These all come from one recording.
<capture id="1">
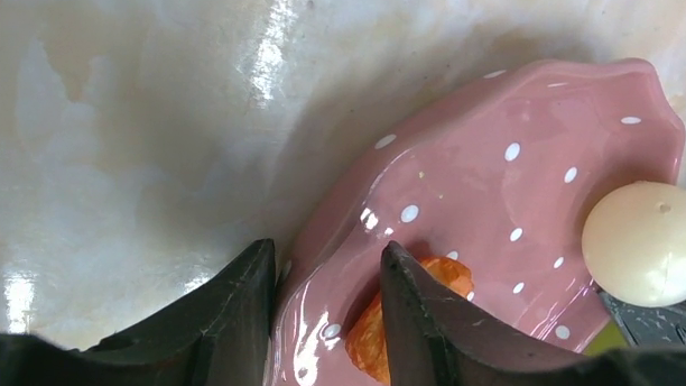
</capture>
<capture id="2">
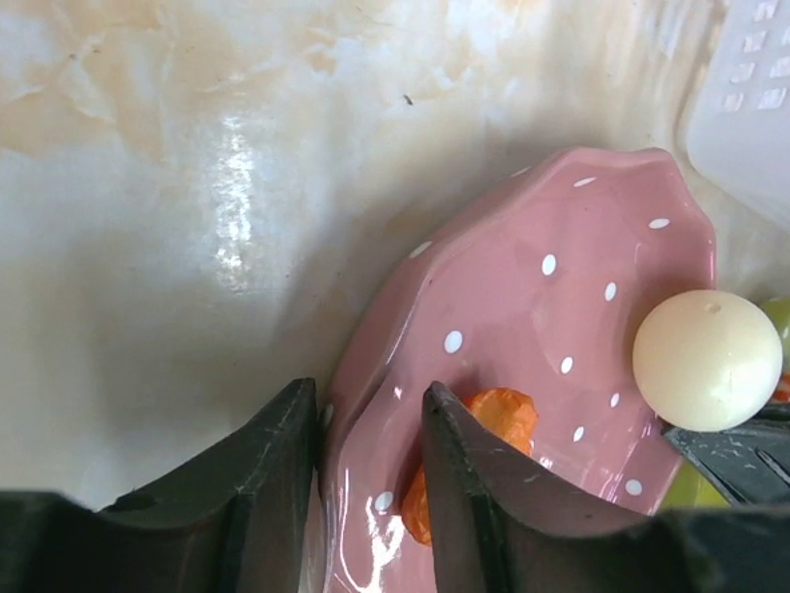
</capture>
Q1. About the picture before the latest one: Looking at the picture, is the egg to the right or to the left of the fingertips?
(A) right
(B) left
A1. (A) right

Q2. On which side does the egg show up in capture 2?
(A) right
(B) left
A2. (A) right

